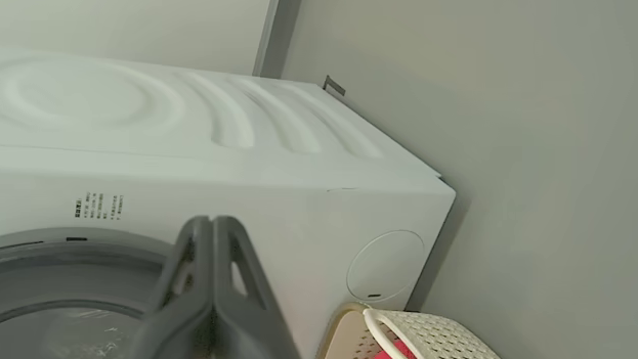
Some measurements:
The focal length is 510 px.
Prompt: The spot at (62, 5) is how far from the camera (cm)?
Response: around 89.7 cm

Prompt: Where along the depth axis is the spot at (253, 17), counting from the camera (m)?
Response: around 1.070 m

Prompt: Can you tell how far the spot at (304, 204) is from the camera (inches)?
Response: around 20.1 in

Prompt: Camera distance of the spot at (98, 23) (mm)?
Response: around 942 mm

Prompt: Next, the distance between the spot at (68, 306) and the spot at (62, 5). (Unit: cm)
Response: around 68.4 cm

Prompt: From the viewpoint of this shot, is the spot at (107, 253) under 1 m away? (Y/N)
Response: Y

